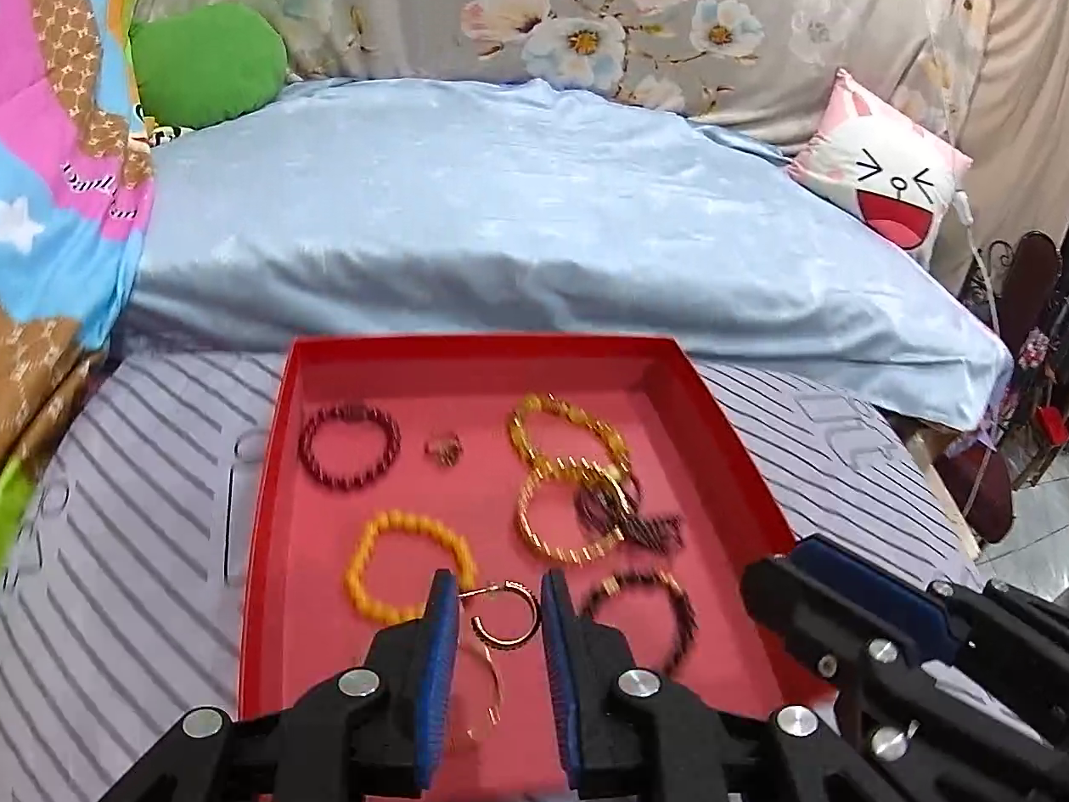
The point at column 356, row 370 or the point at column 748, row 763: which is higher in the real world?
point at column 748, row 763
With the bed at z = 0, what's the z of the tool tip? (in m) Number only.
0.104
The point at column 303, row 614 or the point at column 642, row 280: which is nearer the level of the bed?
point at column 303, row 614
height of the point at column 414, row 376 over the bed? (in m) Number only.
0.019
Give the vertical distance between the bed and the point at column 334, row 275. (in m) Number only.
0.017
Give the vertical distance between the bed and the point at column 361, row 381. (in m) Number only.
0.017
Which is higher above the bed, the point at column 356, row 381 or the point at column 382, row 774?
point at column 382, row 774
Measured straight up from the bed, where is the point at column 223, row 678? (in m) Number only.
0.000
